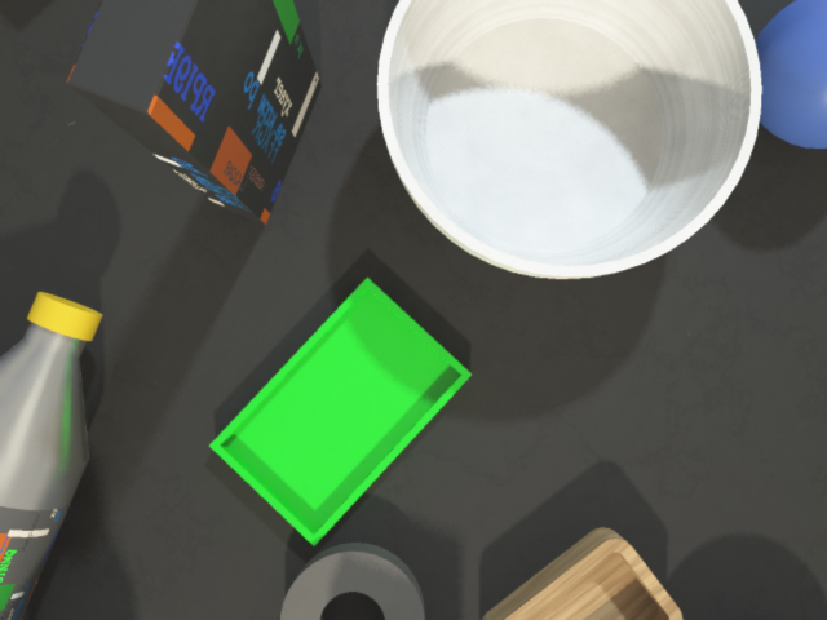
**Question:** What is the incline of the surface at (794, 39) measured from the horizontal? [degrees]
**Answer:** 50°

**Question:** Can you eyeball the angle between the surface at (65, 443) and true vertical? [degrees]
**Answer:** 19°

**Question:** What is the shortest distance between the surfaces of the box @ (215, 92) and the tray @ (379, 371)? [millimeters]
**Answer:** 59 millimetres

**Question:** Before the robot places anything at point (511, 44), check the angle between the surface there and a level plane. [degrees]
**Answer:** 0°

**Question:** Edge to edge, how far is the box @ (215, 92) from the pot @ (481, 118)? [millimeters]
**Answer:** 36 millimetres

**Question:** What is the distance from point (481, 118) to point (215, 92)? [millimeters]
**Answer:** 171 millimetres

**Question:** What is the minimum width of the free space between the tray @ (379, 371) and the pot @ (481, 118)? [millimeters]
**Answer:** 45 millimetres

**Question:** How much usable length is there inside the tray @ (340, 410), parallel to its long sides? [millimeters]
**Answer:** 108 millimetres

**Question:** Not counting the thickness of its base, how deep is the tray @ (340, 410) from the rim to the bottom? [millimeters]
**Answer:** 8 millimetres

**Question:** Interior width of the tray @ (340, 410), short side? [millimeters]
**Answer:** 65 millimetres

